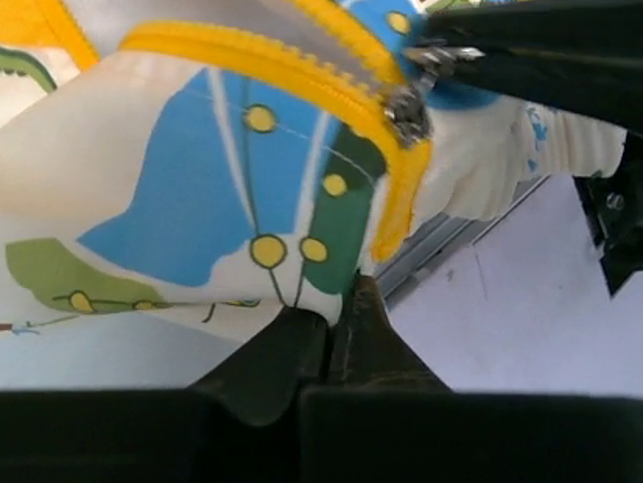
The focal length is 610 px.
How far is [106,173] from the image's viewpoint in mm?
130

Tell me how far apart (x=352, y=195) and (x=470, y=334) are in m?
0.295

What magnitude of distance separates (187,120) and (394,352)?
5.9cm

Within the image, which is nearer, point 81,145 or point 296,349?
point 296,349

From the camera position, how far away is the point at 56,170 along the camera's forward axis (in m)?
0.136

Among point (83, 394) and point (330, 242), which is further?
point (330, 242)

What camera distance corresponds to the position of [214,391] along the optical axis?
7.8 cm

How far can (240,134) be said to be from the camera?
0.113m

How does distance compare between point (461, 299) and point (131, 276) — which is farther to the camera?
point (461, 299)

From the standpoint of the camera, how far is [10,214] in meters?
0.142

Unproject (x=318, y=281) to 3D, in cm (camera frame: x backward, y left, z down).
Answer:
(-11.3, 0.0, 0.7)

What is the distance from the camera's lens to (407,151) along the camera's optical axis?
0.115m

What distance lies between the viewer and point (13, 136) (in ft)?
0.465

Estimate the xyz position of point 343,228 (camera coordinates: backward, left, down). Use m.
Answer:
(-0.111, -0.004, -0.002)

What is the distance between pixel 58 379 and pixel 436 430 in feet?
0.909

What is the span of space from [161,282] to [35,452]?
9.5 cm

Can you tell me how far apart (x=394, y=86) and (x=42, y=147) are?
79 millimetres

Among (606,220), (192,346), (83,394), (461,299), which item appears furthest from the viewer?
(606,220)

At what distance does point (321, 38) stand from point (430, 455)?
10.4 centimetres

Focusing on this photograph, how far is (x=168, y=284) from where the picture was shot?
0.412ft

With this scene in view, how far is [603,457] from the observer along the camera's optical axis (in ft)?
0.102

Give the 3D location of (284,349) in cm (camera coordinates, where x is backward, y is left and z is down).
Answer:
(-9.6, 0.6, 1.7)

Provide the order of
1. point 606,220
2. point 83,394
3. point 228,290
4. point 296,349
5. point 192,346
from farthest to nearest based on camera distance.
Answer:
point 606,220 > point 192,346 > point 228,290 > point 296,349 > point 83,394
